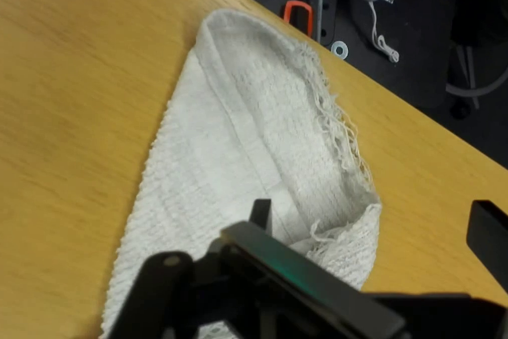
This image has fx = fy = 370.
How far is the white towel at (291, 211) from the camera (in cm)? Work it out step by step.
Physical size: about 15.1 cm
Edge pixels: (145, 165), (377, 239)
Size in the image = sqrt((377 - 145)^2 + (239 - 165)^2) = 244 px
Distance = focal length * physical size / size in the image = 370 * 15.1 / 244 = 22.9 cm
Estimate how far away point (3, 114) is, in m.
0.193
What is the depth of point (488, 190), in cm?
30.9
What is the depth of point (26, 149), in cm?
19.8
